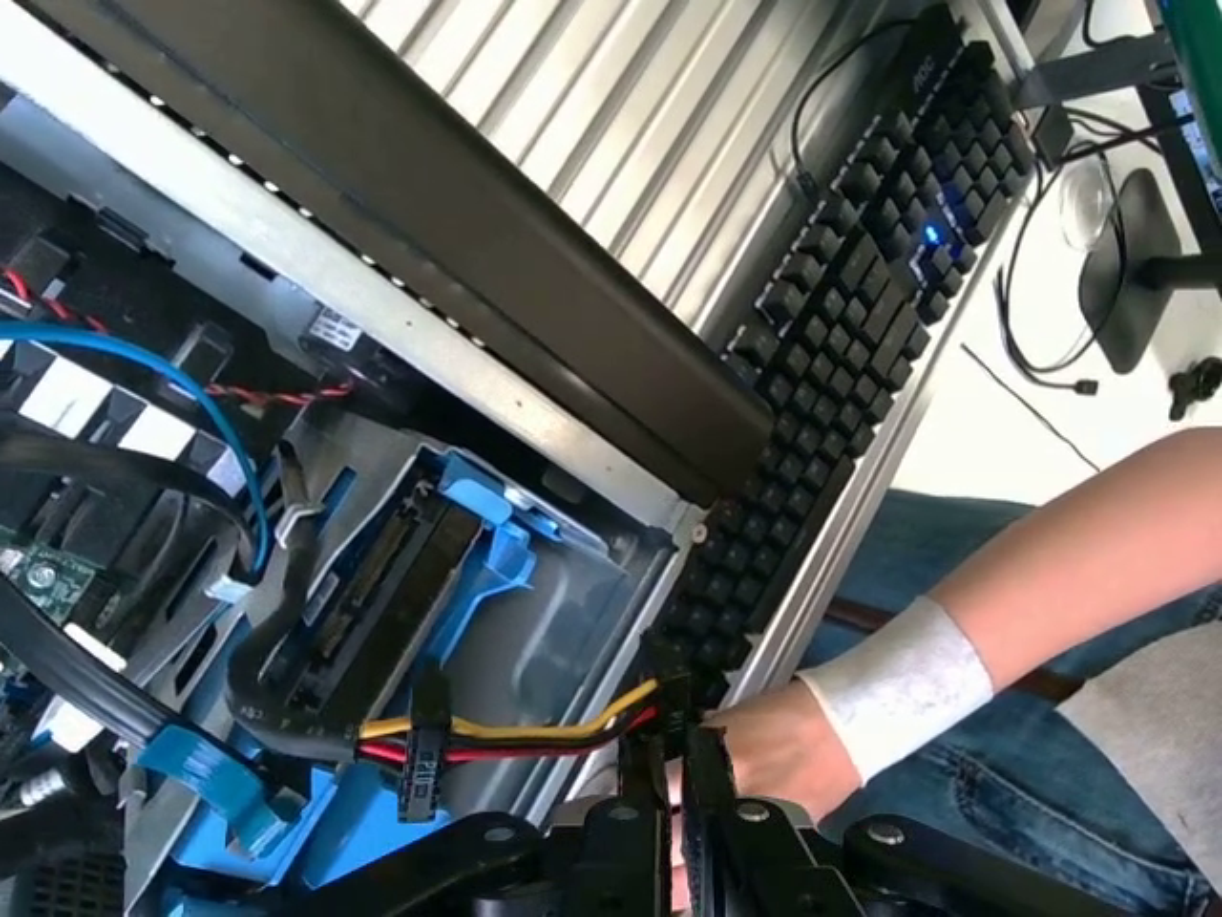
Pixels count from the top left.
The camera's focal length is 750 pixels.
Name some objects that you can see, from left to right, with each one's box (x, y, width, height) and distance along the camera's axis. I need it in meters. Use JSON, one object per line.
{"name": "blue cable", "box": [0, 321, 271, 254], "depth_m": 0.179}
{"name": "black cable", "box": [0, 430, 254, 141], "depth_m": 0.160}
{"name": "black cable", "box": [0, 575, 195, 172], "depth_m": 0.112}
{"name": "black computer keyboard", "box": [659, 6, 374, 701], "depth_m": 0.429}
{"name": "white wristband", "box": [798, 596, 195, 187], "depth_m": 0.339}
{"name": "black cable", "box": [995, 155, 133, 240], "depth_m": 0.793}
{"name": "black monitor stand", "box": [1079, 168, 143, 206], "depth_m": 0.859}

